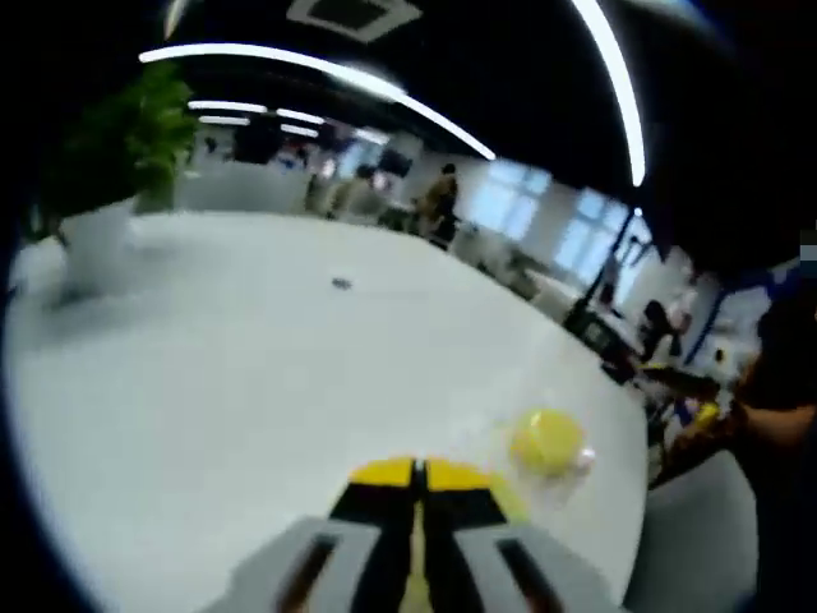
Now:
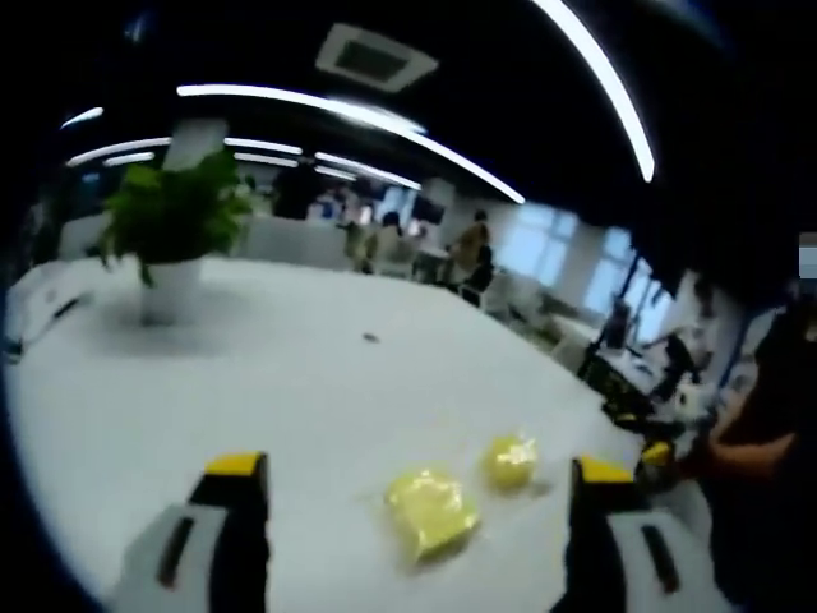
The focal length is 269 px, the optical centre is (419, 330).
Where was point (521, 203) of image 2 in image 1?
[491, 160]
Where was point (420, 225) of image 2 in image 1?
[386, 179]
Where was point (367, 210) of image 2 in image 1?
[330, 163]
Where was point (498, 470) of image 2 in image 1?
[544, 457]
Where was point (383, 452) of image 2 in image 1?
[387, 451]
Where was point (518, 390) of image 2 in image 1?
[523, 346]
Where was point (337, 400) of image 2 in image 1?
[307, 373]
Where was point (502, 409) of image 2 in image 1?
[514, 370]
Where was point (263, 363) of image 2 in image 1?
[201, 327]
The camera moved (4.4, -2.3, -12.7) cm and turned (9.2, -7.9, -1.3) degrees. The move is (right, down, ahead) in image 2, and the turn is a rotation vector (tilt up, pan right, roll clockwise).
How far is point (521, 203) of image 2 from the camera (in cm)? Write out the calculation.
Same point in image 1: (491, 160)
Lens distortion: too large to triangulate
Estimated depth ≈ 464.4 cm
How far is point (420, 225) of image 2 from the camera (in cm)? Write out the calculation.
Same point in image 1: (386, 179)
Lens distortion: too large to triangulate
Estimated depth ≈ 362.2 cm
